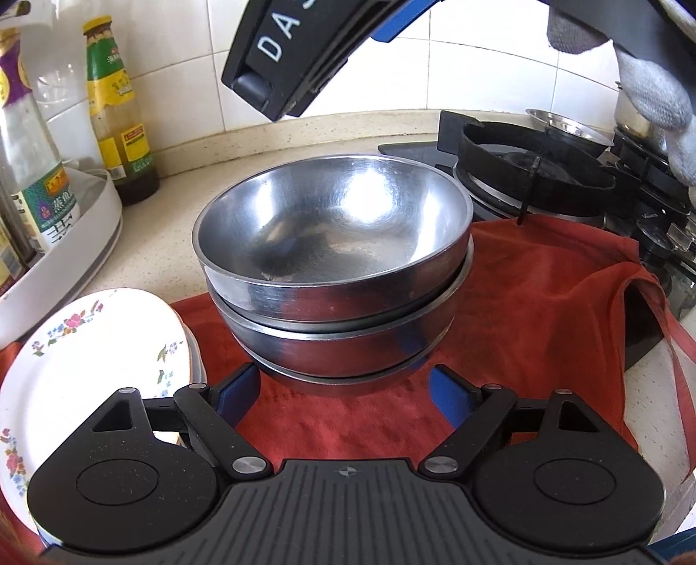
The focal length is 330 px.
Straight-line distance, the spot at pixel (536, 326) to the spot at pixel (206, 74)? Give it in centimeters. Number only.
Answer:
46.9
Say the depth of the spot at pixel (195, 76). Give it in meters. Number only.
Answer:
0.332
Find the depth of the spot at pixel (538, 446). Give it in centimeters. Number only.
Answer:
6.0
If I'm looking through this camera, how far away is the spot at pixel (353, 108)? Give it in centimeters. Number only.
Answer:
44.1
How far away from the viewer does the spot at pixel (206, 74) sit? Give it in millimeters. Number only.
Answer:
337
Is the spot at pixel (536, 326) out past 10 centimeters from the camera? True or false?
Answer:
true
